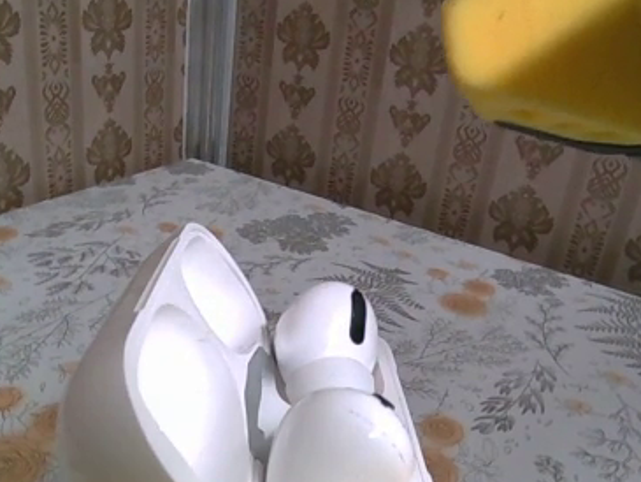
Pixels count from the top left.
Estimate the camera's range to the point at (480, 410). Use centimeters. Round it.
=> 43 cm.
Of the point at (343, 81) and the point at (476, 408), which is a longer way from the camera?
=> The point at (343, 81).
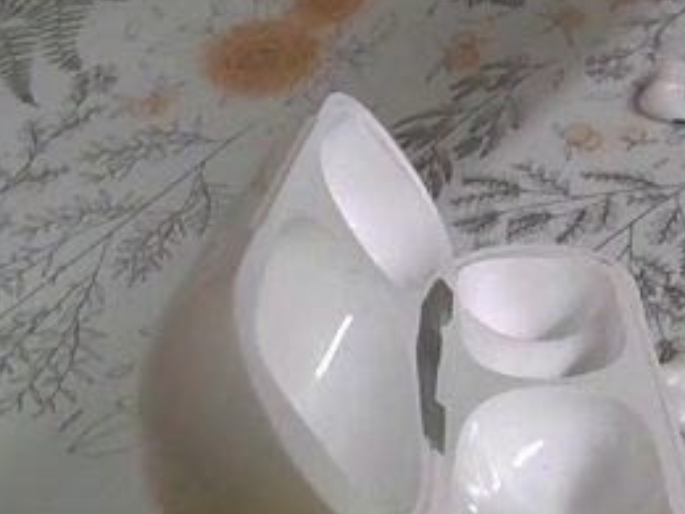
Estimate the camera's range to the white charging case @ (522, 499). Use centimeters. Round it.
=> 8 cm.
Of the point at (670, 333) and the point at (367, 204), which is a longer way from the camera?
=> The point at (670, 333).
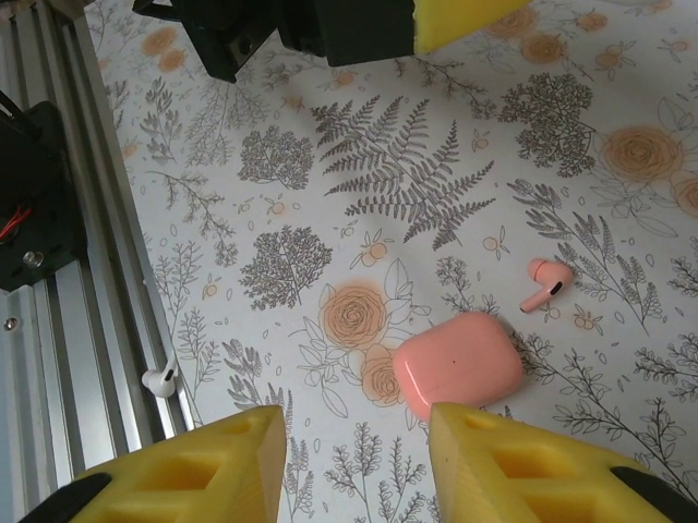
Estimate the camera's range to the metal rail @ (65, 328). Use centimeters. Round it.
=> 30 cm.
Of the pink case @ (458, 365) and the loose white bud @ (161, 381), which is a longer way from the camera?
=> The loose white bud.
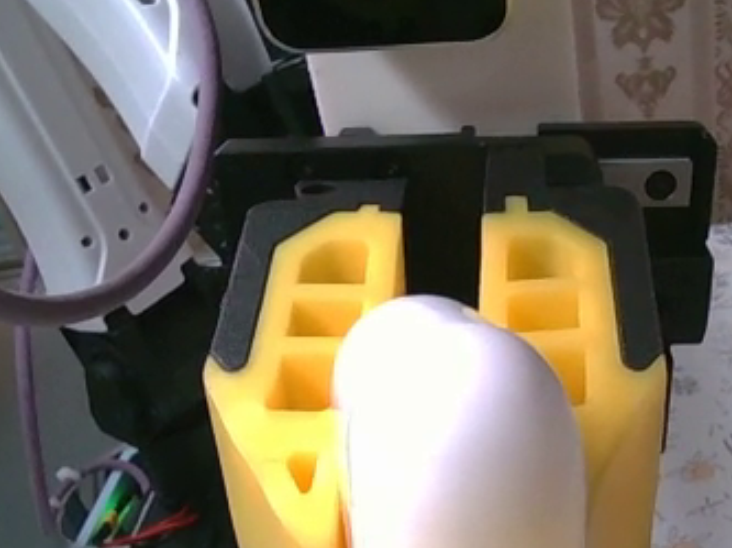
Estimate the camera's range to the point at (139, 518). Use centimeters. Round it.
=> 53 cm.
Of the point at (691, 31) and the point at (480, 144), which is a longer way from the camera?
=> The point at (691, 31).
